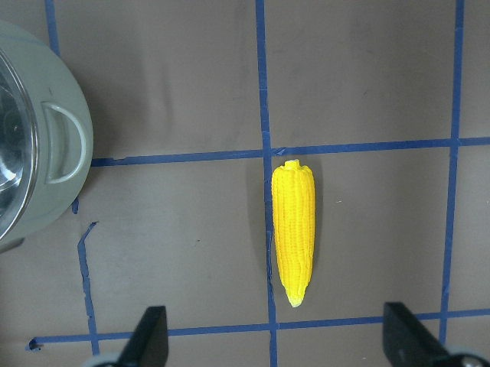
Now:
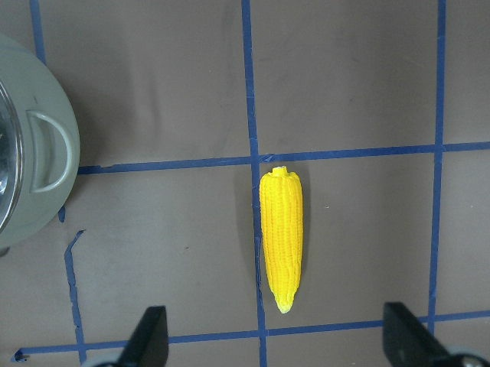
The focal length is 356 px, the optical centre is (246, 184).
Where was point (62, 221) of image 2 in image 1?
[75, 212]
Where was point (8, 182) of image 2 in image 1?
[24, 173]
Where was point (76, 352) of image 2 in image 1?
[89, 342]
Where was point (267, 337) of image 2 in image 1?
[278, 330]
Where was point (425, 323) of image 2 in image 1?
[436, 320]
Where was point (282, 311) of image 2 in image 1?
[293, 305]
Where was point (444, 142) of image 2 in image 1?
[460, 136]
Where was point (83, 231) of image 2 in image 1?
[95, 222]
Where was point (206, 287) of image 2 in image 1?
[217, 280]
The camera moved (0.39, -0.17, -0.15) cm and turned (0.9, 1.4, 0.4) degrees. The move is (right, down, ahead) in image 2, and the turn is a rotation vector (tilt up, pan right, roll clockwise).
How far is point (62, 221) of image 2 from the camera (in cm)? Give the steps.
Match in image 1: (75, 212)
Lens distortion: small
With the camera's turn undone = (75, 212) rotated by (-0.9, -1.4, -0.4) degrees = (64, 219)
Disparity in x = 64 − 62 = 2 px, too small to triangulate
Depth ≈ 44.3 cm
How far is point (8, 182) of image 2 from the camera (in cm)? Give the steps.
Match in image 1: (24, 173)
Lens distortion: small
With the camera's turn undone = (24, 173) rotated by (-0.9, -1.4, -0.4) degrees = (12, 180)
Disparity in x = 12 − 8 = 4 px, too small to triangulate
Depth ≈ 30.3 cm
